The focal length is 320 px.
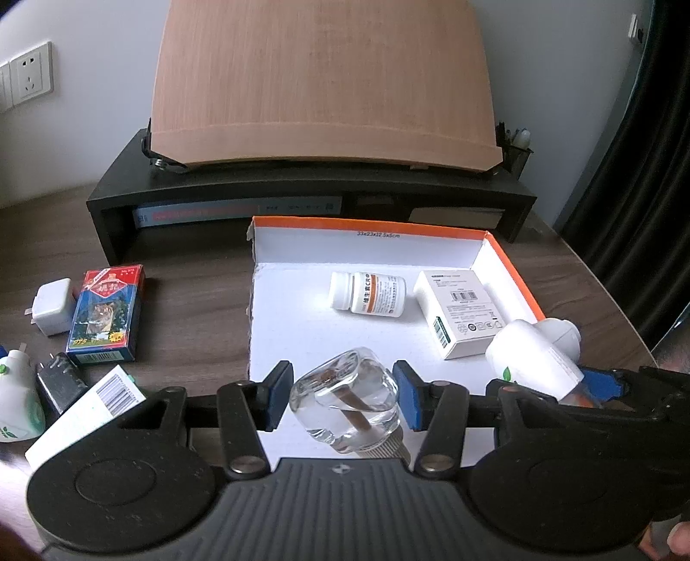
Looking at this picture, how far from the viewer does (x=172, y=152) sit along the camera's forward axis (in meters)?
0.226

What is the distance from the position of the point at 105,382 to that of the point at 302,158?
0.233 meters

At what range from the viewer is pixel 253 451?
0.066m

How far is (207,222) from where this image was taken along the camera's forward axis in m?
0.315

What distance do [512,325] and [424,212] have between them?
0.687 ft

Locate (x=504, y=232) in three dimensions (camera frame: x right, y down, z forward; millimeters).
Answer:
(214, -82, 387)

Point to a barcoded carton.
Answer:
(86, 414)

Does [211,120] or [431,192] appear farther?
[431,192]

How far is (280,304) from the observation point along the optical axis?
25.2 cm

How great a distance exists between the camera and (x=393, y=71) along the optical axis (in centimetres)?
27.9

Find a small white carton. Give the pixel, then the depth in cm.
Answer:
(459,317), 23.6 cm

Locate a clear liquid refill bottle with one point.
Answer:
(345,401)

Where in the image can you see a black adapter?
(61, 382)

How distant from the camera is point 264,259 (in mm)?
276

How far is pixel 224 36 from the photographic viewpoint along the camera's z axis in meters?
0.221

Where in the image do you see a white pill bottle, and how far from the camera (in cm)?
(369,294), 23.5 cm

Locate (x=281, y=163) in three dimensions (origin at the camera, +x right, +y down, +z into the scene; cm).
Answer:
(-5.5, -11.5, 26.6)

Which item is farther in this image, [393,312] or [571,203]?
[571,203]

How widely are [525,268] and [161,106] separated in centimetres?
43.5

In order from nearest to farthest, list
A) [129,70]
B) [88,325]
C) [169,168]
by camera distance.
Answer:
[88,325], [169,168], [129,70]

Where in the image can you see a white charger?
(52,306)

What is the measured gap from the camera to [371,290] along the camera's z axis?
9.27 inches

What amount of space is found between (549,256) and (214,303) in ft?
1.379
